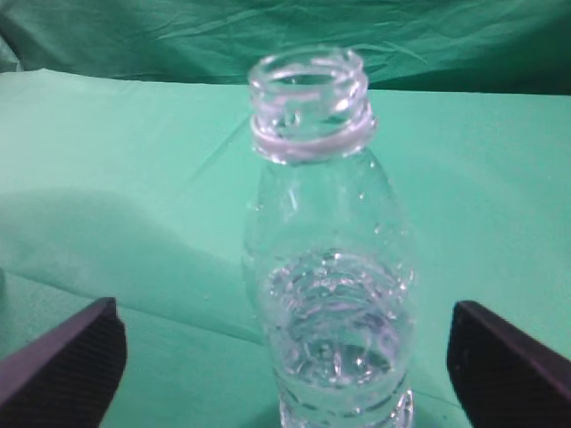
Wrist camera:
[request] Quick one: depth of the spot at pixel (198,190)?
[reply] About 15.7 in from the camera.
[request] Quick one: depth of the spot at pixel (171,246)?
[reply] About 13.5 in from the camera.
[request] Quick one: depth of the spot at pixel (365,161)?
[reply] About 15.4 in from the camera.
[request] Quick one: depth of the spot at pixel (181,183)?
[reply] About 16.3 in from the camera.
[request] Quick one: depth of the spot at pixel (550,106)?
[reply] About 16.0 in from the camera.
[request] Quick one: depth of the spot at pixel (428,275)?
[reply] About 10.8 in from the camera.
